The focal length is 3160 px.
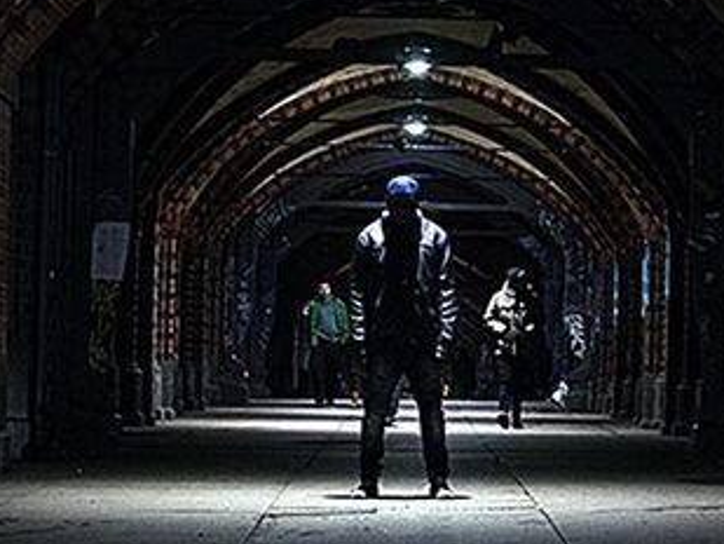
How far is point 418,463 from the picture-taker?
2589cm

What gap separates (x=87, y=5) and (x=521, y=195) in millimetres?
33753

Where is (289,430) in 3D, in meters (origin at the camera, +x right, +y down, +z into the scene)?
(-0.83, 1.82, 36.37)

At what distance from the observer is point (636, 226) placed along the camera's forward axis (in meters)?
47.5

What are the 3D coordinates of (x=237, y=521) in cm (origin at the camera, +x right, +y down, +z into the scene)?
(-66, 133, 1691)

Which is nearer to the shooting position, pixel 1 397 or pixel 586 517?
pixel 586 517

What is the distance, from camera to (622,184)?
152ft

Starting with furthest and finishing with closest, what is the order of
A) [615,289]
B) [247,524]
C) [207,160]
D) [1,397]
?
1. [615,289]
2. [207,160]
3. [1,397]
4. [247,524]

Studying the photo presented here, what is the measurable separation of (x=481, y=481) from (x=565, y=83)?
19.5m

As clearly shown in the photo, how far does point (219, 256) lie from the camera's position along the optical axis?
54.9 meters

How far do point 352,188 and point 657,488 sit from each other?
4124 cm

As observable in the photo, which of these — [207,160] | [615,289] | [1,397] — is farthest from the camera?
[615,289]

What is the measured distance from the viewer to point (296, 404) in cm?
5666

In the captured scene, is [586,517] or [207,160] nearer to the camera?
[586,517]

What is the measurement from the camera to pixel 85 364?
92.5 feet

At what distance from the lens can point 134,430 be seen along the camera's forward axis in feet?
118

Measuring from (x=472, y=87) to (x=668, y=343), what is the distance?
8162 mm

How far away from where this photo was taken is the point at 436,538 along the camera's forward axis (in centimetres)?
1546

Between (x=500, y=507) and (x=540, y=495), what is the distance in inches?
67.5

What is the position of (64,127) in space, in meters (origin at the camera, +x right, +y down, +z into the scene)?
(-2.62, -1.27, 27.90)

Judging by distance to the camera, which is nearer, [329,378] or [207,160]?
[207,160]

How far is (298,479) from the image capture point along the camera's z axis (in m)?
22.5

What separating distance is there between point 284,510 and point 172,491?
2.50 m
